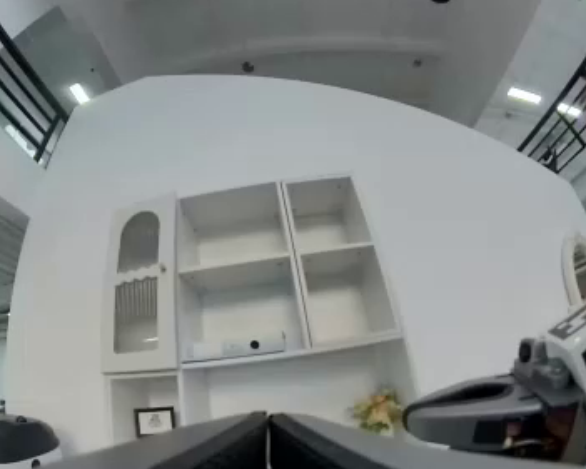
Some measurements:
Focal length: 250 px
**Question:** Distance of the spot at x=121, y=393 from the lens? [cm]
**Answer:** 62.7 cm

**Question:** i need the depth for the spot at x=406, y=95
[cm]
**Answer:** 432.7 cm

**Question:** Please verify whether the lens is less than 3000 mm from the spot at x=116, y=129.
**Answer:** yep

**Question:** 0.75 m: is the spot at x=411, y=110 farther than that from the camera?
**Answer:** yep

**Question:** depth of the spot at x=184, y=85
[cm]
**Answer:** 188.9 cm

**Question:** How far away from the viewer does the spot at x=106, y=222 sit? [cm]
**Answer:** 118.4 cm

